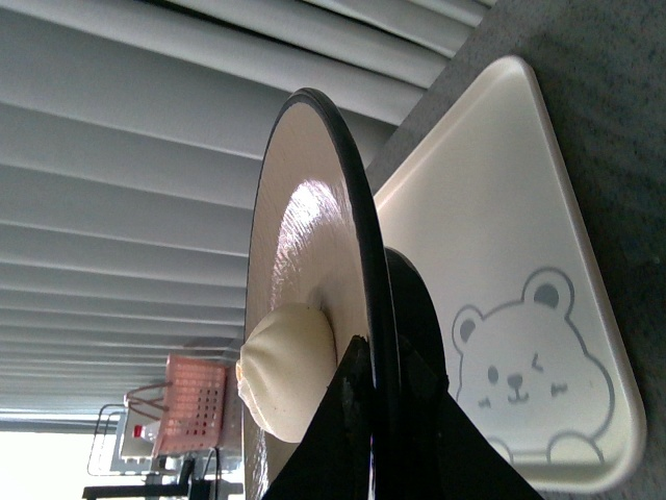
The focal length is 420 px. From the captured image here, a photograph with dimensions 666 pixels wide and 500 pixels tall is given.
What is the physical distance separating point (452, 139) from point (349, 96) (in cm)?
10.4

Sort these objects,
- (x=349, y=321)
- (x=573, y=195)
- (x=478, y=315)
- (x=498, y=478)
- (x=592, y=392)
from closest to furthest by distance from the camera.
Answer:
(x=498, y=478) < (x=349, y=321) < (x=592, y=392) < (x=573, y=195) < (x=478, y=315)

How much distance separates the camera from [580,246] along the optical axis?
0.201 metres

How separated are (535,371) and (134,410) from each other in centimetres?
119.0

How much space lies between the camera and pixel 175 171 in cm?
51.8

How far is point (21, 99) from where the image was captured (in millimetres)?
393

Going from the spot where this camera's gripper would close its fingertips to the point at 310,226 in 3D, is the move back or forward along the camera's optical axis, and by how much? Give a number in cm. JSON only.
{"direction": "forward", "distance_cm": 8.0}

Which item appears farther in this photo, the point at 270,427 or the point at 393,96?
the point at 393,96

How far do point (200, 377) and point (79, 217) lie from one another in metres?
0.725

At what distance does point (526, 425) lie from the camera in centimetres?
21.4

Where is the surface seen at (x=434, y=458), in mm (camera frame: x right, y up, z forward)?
(15, -31, 63)

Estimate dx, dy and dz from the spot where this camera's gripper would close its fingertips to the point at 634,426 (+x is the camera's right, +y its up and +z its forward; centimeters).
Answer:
(11.2, -4.6, 6.3)

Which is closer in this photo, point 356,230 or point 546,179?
point 356,230

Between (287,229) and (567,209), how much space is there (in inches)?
5.69

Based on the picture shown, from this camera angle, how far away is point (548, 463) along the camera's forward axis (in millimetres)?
196

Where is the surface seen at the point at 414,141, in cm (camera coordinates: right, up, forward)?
(7.8, 10.9, 39.7)

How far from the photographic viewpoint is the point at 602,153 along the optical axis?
0.675 feet

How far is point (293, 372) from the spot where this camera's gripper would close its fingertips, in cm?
6.2

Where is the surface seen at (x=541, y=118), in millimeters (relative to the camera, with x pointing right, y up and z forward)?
(122, 80, 240)

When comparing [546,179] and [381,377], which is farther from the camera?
[546,179]

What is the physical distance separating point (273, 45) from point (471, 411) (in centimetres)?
31.6

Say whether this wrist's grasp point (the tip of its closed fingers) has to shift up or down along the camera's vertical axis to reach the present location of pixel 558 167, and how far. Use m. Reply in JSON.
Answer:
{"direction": "up", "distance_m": 0.070}

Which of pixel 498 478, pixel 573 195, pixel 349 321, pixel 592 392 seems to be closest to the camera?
pixel 498 478

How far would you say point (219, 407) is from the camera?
1197 mm

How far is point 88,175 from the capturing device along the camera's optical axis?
0.503 meters

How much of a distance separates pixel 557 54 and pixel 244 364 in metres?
0.248

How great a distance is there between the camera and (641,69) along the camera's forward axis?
19.5 centimetres
